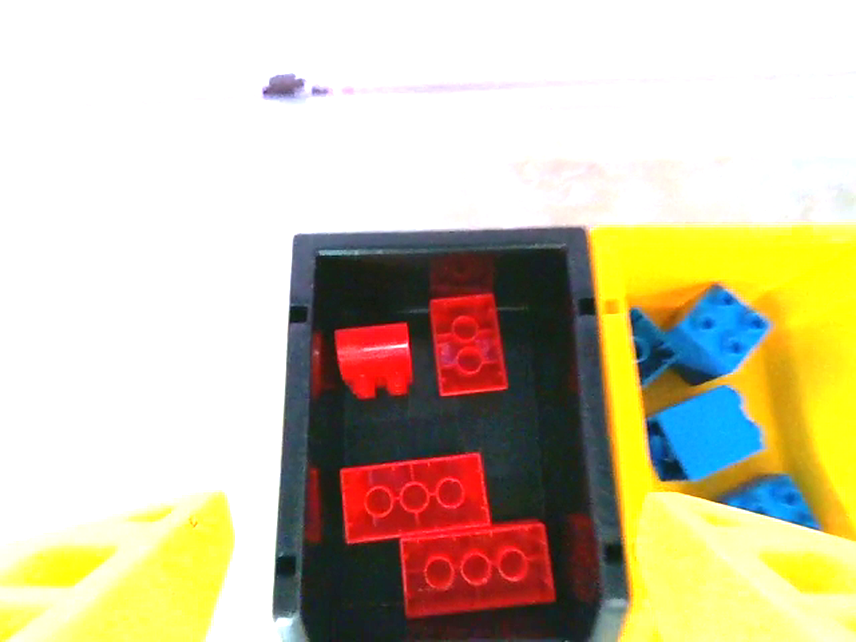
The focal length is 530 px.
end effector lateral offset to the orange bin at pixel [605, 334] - 6.4 cm right.
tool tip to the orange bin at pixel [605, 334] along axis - 10.5 cm.
